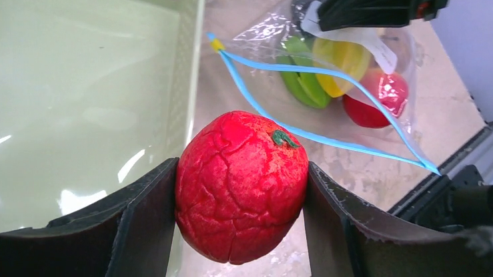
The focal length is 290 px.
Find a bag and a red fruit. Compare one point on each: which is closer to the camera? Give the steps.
Bag: pixel (353, 98), depth ~ 32.1 cm
Red fruit: pixel (241, 171), depth ~ 11.0 cm
Depths: 11.0 < 32.1
Closer to the camera: red fruit
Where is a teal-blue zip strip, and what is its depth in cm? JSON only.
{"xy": [228, 57], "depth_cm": 28.7}
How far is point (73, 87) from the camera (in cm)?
27.3
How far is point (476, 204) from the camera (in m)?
0.398
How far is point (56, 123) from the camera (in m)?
0.259
